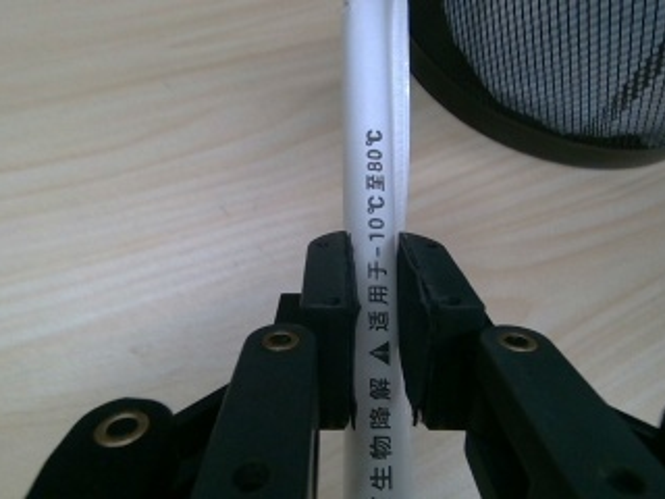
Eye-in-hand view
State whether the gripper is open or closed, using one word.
Closed

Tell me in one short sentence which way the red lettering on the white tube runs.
The lettering is black, not red, and it runs along the tube's length.

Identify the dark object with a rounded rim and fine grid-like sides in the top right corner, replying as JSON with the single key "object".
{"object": "mesh container"}

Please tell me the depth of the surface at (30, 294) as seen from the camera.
0.162 metres

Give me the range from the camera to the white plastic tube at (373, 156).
0.105 metres

